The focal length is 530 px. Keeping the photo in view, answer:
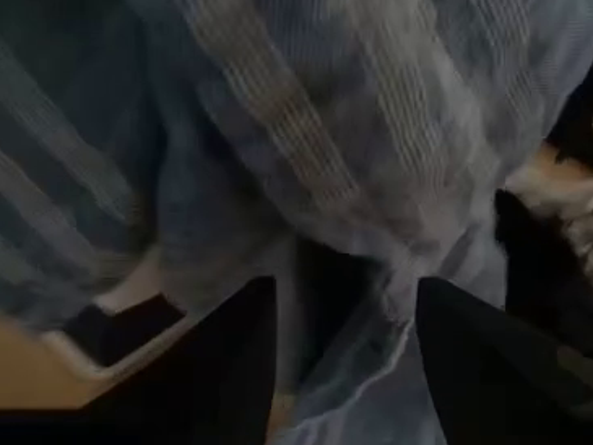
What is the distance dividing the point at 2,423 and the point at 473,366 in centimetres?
6.5

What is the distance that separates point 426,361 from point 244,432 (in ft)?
0.13

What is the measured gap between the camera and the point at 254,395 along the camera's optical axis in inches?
3.22

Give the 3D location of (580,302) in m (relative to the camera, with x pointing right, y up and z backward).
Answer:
(0.197, -0.056, -0.361)

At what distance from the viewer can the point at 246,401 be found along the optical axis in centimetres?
7.7

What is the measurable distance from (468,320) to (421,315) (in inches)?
0.80

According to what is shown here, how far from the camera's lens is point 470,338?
81mm

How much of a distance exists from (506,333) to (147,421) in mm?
56

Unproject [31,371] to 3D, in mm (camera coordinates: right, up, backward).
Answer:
(-134, -75, -268)

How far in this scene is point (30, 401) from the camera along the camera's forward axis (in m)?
0.26

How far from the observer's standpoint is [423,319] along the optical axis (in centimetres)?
10.2

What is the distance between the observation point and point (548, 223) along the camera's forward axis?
0.43 m

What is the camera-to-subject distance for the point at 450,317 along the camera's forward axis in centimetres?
8.7

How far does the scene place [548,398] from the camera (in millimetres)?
61

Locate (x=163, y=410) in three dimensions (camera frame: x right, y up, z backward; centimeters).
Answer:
(-1.4, -2.0, -5.7)

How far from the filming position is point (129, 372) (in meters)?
0.28

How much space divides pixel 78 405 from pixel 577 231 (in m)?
0.38
